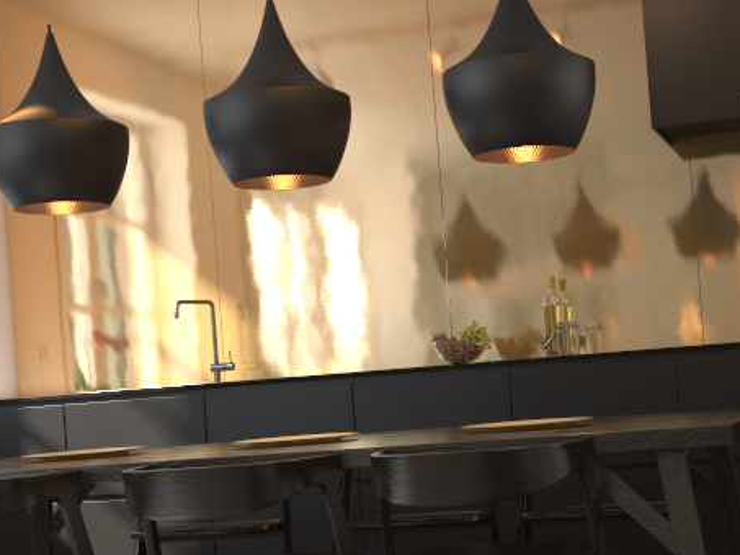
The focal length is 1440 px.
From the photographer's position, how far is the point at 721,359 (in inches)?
202

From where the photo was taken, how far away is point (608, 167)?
19.7ft

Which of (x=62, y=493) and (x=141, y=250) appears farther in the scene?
(x=141, y=250)

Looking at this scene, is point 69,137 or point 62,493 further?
point 69,137

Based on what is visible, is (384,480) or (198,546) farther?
(198,546)

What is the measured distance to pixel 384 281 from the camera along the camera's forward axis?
6.31 metres

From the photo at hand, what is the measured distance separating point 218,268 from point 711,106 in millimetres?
2368

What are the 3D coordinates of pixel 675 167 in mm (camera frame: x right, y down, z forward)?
(1258, -454, 5909)

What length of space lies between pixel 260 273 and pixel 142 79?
1064 millimetres

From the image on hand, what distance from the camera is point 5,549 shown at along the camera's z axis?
239 inches

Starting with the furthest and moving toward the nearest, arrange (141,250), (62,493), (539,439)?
(141,250)
(62,493)
(539,439)

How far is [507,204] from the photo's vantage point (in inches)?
242

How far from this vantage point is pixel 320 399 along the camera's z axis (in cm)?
563

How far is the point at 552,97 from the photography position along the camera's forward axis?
3.70 m

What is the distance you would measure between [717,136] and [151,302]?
2646mm

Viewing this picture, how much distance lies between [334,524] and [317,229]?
10.4ft

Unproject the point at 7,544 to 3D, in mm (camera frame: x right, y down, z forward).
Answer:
(-1497, 1110, 6068)

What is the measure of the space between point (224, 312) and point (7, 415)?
105 centimetres

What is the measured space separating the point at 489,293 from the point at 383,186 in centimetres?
67

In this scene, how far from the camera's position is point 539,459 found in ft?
9.85

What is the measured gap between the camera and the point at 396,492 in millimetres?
3076

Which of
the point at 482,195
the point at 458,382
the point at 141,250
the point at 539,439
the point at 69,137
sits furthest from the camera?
the point at 141,250

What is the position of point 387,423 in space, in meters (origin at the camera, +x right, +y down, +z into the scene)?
(0.07, 0.56, 5.53)
